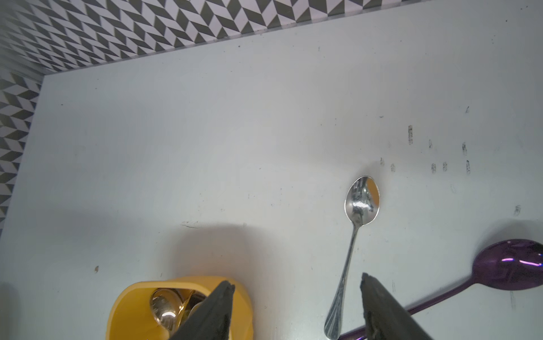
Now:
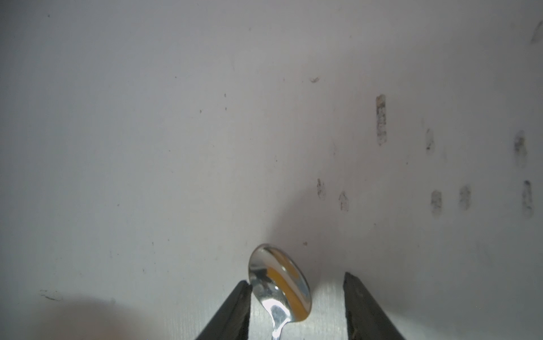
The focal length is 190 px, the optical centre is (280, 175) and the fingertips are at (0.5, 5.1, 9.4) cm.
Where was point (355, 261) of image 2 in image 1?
[397, 194]
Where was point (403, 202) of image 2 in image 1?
[419, 168]
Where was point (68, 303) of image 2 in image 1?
[205, 228]
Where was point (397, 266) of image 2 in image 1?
[417, 195]
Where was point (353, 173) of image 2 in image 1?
[397, 155]
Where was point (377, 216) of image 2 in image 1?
[408, 174]
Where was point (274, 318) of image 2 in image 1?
[354, 224]
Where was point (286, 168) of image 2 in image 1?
[365, 152]
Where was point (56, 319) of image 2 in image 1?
[193, 240]
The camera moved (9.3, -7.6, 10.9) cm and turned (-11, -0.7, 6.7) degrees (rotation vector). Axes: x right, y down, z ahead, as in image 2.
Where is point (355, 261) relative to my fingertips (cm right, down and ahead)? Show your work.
In image 1: (397, 194)
Lens distortion: small
Corrected for the turn = (397, 194) rotated by (11, 0.7, -6.7) degrees = (400, 143)
Parallax in y = 143 − 261 = -118 px
Pixels from centre = 143 − 175 = -32 px
Depth = (focal length × move down − pixels from centre × move ahead) ÷ parallax = (190 × (-7.6) − (-32) × 10.9) ÷ (-118) = (-1444 − (-348.8)) ÷ (-118) = -1095.2 ÷ (-118) = 9.3 cm
Right of the camera ≈ 3.6 cm
Down from the camera ≈ 3.9 cm
From the fingertips = (right, down, depth) − fingertips = (3.6, 3.9, 9.3) − (0.5, 5.1, 9.4) = (3.1, -1.2, -0.1) cm
Between the fingers? maybe
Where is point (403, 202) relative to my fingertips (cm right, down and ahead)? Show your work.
In image 1: (419, 168)
Lens distortion: small
Corrected for the turn = (419, 168) rotated by (11, 0.7, -6.7) degrees = (423, 113)
Parallax in y = 113 − 202 = -89 px
Pixels from centre = 113 − 175 = -62 px
Depth = (focal length × move down − pixels from centre × move ahead) ÷ parallax = (190 × (-7.6) − (-62) × 10.9) ÷ (-89) = (-1444 − (-675.8)) ÷ (-89) = -768.2 ÷ (-89) = 8.6 cm
Right of the camera = (x − centre x) × depth ÷ focal length = (403 − 280) × 8.6 ÷ 190 = 5.6 cm
Down from the camera = (y − centre y) × depth ÷ focal length = (202 − 175) × 8.6 ÷ 190 = 1.2 cm
From the fingertips = (right, down, depth) − fingertips = (5.6, 1.2, 8.6) − (0.5, 5.1, 9.4) = (5.1, -3.9, -0.8) cm
Between the fingers? no
